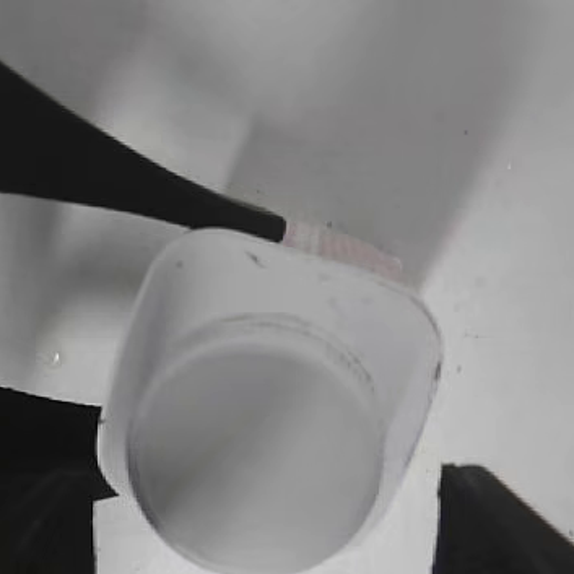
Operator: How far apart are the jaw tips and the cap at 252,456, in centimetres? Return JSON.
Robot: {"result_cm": 1.2}
